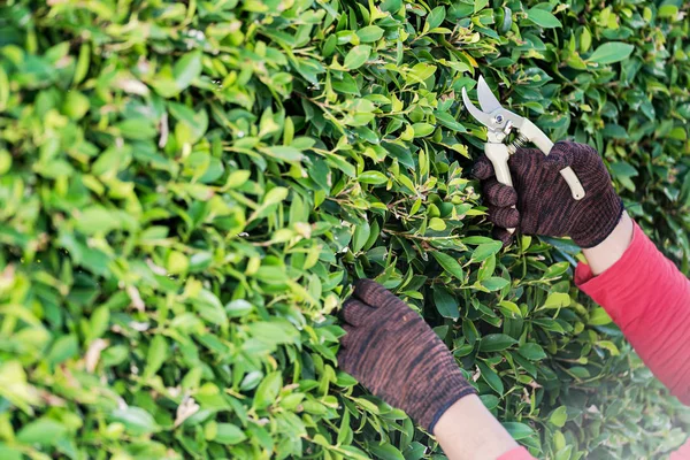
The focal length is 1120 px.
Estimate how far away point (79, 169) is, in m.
0.982
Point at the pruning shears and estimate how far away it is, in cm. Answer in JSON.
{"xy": [504, 130], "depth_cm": 136.1}
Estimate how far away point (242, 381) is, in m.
1.109
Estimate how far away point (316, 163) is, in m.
1.159
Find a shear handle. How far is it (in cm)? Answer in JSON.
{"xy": [546, 151], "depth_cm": 139.3}
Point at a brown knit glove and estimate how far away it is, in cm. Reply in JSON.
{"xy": [398, 355], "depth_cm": 120.6}
